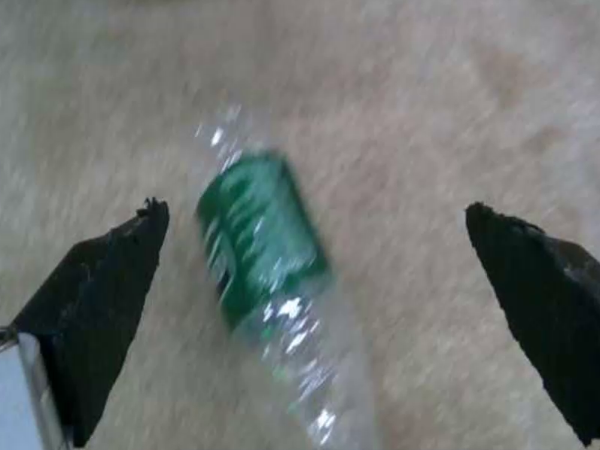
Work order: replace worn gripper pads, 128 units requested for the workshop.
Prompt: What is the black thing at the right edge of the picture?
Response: It looks like one of the gripper's fingers, with a ragged dark edge.

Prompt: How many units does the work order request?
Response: The work order requests 128 units.

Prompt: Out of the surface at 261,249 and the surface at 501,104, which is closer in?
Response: surface at 261,249

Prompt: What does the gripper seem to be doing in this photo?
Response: It seems to be lining up to pick something up off the floor.

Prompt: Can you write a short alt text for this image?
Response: A blurry view of a clear plastic bottle with a green label lying between two dark gripper fingers.

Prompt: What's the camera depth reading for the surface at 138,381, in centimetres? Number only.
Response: 17.8

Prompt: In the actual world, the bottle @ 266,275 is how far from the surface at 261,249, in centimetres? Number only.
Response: 0.9

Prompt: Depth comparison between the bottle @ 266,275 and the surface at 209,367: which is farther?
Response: surface at 209,367

